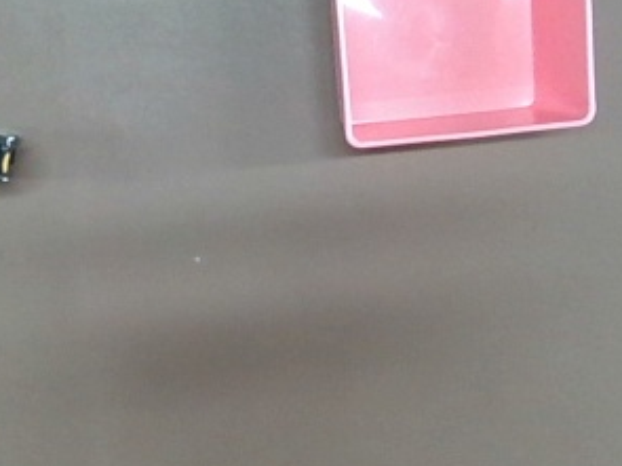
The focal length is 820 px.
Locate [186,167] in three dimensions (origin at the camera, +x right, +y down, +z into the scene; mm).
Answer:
(-83, -43, 538)

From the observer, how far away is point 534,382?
23.30 inches

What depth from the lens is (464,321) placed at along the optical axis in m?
0.578

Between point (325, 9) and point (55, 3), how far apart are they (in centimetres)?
17.4

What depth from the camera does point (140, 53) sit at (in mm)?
522

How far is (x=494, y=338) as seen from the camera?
0.583 meters

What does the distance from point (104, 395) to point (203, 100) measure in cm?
21.5

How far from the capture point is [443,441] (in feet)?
1.943

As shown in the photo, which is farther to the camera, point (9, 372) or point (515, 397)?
point (515, 397)

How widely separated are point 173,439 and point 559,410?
273 millimetres

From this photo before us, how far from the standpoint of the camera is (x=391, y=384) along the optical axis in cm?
58.0

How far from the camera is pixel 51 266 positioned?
53.9cm

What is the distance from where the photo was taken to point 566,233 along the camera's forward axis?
576 mm

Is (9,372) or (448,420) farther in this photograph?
(448,420)

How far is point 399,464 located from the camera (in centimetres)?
59.2

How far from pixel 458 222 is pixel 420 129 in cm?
8.5

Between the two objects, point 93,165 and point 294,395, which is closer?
point 93,165

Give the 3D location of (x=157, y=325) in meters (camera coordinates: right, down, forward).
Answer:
(-0.106, 0.064, 0.554)

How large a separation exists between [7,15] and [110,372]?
0.249 m

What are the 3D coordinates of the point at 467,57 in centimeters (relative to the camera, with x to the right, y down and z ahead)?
(10.0, -11.4, 54.6)

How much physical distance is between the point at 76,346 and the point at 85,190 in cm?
10.9
